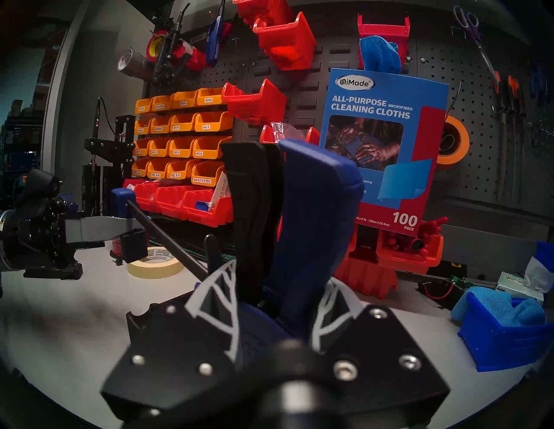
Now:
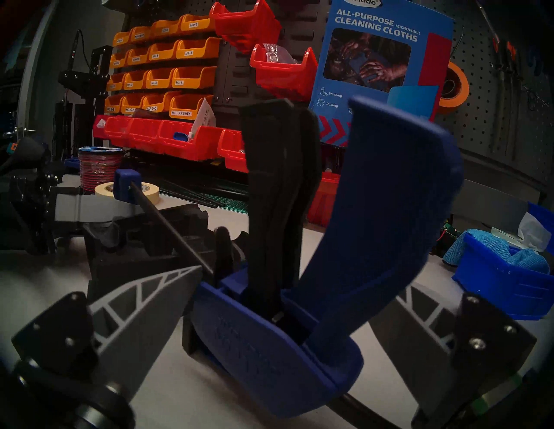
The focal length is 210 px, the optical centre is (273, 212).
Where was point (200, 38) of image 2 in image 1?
[215, 110]
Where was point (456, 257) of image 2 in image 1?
[461, 313]
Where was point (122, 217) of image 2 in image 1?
[157, 306]
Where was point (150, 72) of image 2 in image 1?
[172, 141]
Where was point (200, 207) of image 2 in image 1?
hidden
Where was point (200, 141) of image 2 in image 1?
[219, 212]
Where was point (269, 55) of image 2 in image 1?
[277, 134]
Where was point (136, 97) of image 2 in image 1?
[161, 163]
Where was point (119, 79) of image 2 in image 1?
[144, 145]
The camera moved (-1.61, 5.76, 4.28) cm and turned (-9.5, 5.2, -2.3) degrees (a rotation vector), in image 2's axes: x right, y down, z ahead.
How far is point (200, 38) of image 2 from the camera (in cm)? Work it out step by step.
In image 1: (215, 110)
Lens distortion: too large to triangulate
Estimated depth: about 49.2 cm
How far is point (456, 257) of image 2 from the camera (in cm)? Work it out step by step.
In image 1: (461, 313)
Lens distortion: too large to triangulate
Estimated depth: about 30.2 cm
